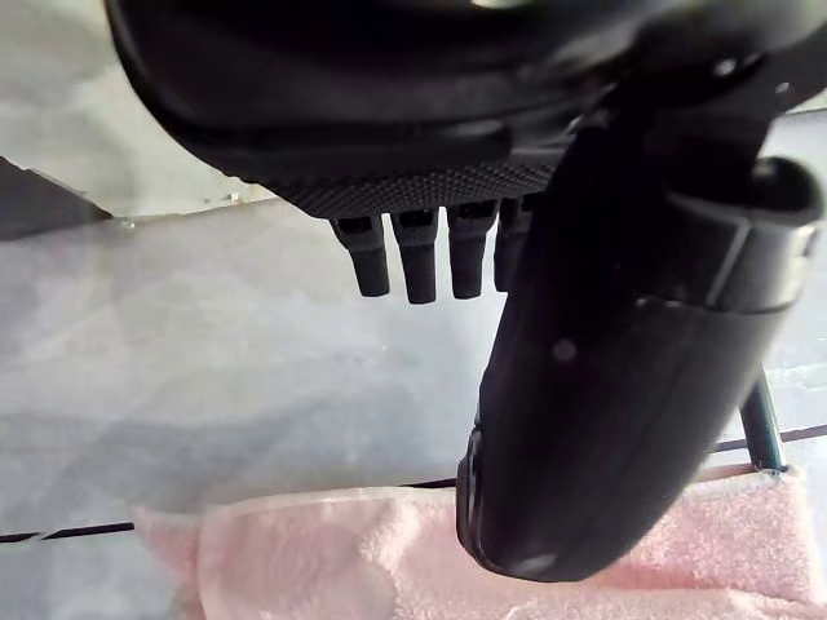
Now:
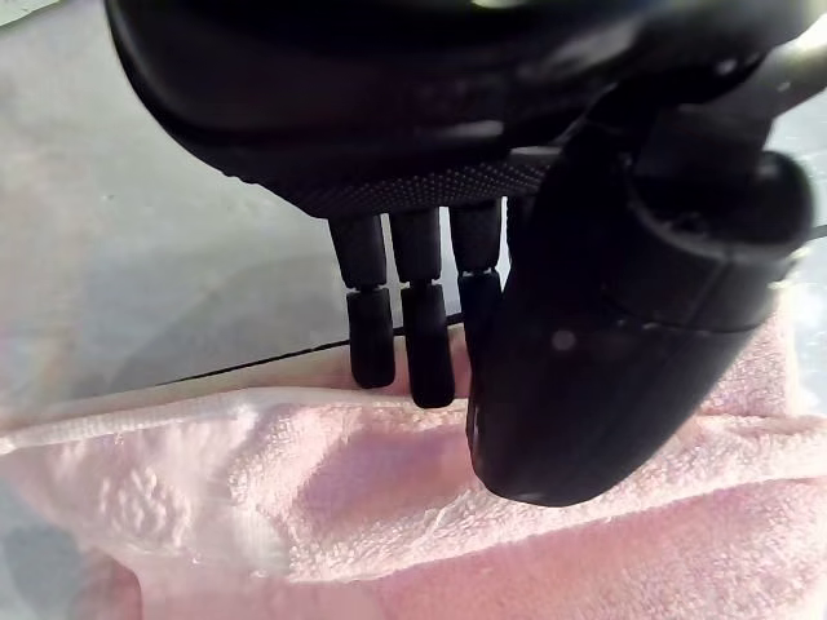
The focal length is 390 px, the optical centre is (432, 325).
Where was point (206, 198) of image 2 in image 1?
[330, 358]
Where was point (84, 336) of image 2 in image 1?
[213, 460]
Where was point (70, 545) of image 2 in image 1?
out of view
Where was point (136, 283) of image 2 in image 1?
[264, 419]
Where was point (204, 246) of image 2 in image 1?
[322, 394]
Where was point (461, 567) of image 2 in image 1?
out of view
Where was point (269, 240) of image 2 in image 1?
[373, 394]
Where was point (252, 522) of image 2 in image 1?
out of view
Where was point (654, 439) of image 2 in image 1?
on the gripper
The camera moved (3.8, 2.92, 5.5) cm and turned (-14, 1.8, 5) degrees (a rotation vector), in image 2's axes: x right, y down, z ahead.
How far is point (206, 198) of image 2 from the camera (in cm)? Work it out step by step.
In image 1: (330, 358)
Lens distortion: small
Corrected for the turn = (330, 358) rotated by (14, -1.8, -5) degrees = (315, 272)
Parallax in x = 315 - 206 = 109 px
Pixels from centre = 315 - 432 = -117 px
Depth = (focal length × move right - pixels from centre × move ahead) / parallax = (390 × 3.8 - (-117) × 5.5) / 109 = (1482 - (-643.5)) / 109 = 2125.5 / 109 = 19.5 cm
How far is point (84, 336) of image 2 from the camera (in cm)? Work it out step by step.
In image 1: (213, 460)
Lens distortion: small
Corrected for the turn = (213, 460) rotated by (14, -1.8, -5) degrees = (218, 379)
Parallax in x = 218 - 84 = 134 px
Pixels from centre = 218 - 432 = -214 px
Depth = (focal length × move right - pixels from centre × move ahead) / parallax = (390 × 3.8 - (-214) × 5.5) / 134 = (1482 - (-1177)) / 134 = 2659 / 134 = 19.8 cm
